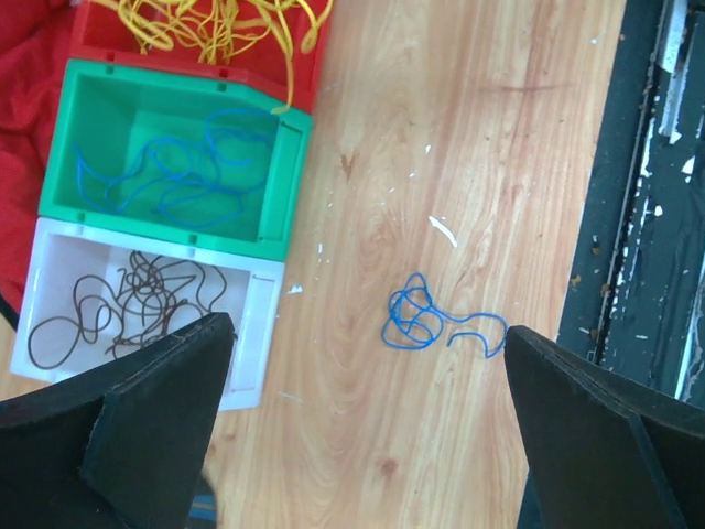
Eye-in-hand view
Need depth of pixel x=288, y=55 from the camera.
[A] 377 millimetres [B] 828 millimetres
A
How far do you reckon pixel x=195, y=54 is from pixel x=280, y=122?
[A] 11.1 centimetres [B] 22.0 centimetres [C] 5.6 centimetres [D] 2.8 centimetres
A
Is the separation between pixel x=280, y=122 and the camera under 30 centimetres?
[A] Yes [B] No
B
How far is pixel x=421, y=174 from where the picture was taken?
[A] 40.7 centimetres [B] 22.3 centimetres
A
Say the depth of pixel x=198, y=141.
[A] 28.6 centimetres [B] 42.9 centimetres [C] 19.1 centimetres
B
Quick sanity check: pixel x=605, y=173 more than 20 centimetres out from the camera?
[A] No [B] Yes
B
